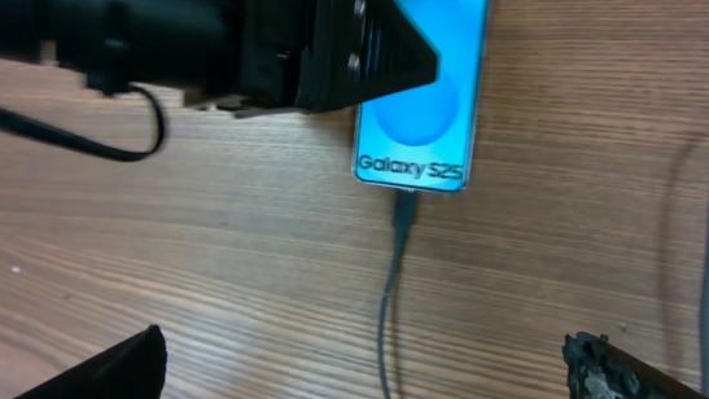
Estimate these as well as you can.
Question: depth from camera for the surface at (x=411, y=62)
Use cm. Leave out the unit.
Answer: 19.8

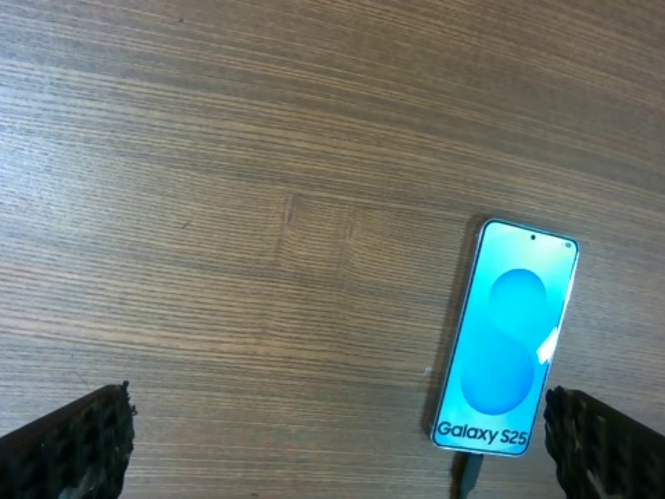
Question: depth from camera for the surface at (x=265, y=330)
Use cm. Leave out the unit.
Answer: 25.8

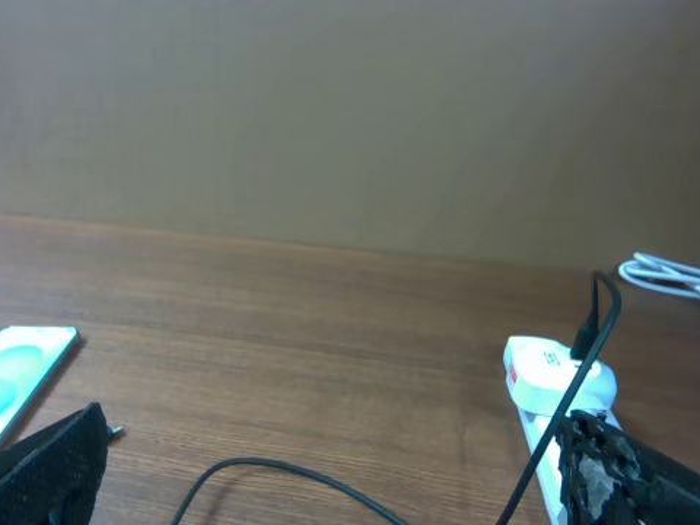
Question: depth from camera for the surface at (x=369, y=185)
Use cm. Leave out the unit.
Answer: 60.0

